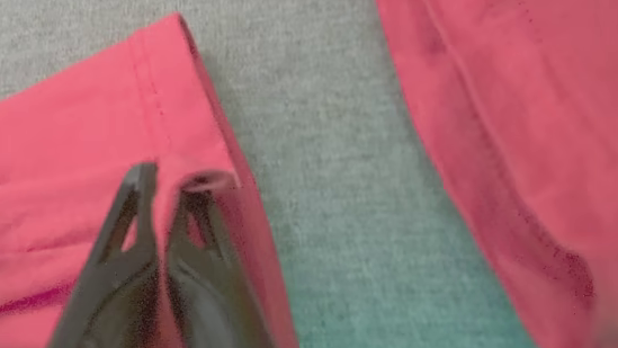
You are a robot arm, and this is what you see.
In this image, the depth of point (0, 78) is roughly 6.5in.
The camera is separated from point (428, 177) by 5.6in.
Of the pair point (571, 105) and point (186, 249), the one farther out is point (571, 105).
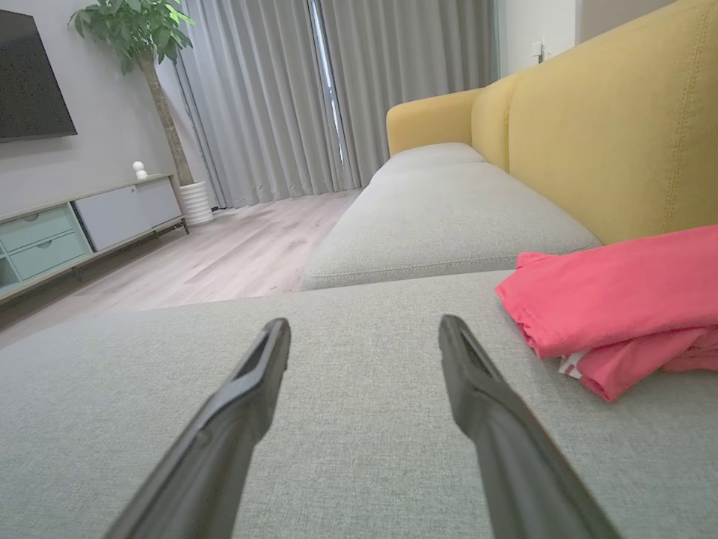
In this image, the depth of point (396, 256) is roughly 26.0in.
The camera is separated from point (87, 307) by 70.6in.
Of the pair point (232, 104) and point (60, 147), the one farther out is point (232, 104).
